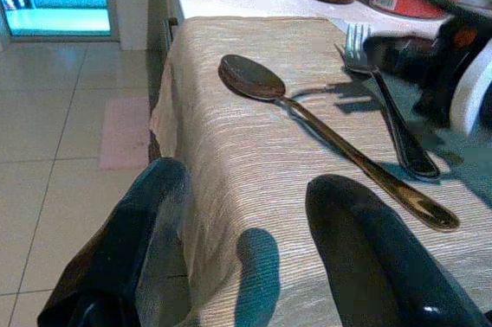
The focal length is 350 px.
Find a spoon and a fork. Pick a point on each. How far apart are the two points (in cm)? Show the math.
Spoon: pixel (319, 126), depth ~ 23.3 cm
Fork: pixel (394, 123), depth ~ 24.3 cm
Offset across the image ~ 5.5 cm
Depth offset = 24.3 - 23.3 = 1.0 cm
Straight-line distance = sqrt(offset across the image**2 + depth offset**2) = sqrt(5.5**2 + 1.0**2) = 5.6 cm
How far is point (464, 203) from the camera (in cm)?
19.1
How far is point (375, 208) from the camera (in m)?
0.08
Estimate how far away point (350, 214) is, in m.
0.08
